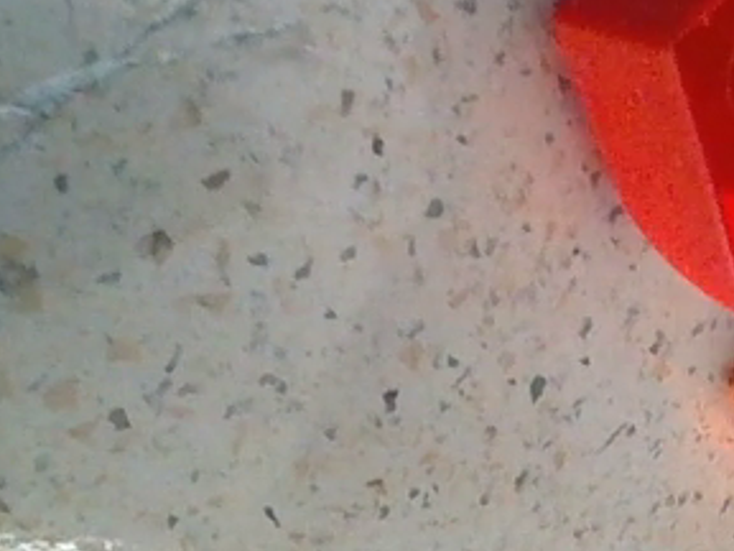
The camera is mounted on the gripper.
The point at (541, 378) appears at a camera distance of 14.9 centimeters.
Taking depth into account, the point at (177, 366) and the point at (365, 75) are 3.8 centimeters apart.
In this image, the depth of the point at (365, 75) is roughly 11.3 centimeters.
The distance from the camera to the point at (449, 292) comes out to 13.2 centimeters.
